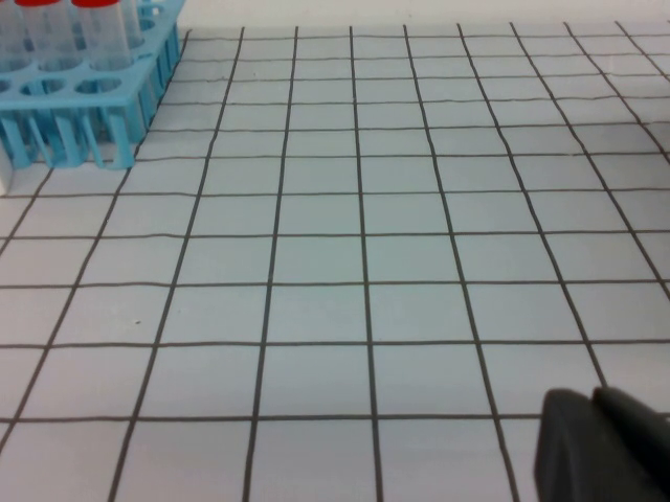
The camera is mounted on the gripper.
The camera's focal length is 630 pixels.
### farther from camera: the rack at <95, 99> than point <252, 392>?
Yes

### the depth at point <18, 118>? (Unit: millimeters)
Around 370 mm

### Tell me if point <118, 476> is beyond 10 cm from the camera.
Yes

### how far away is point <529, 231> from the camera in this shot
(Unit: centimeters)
Around 35 cm

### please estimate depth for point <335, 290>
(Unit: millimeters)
Around 314 mm

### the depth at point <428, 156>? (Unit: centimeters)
Around 41 cm

